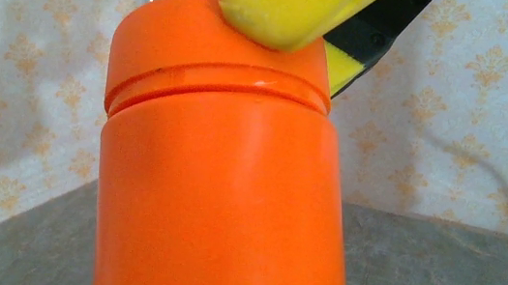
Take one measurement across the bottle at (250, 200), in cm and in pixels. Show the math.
True span ≈ 4.6 cm
Opposite edges: (99, 200), (341, 200)
Span in the image = 341 − 99 = 242 px
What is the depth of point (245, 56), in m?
0.06
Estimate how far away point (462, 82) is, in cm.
53.6
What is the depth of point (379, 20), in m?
0.14
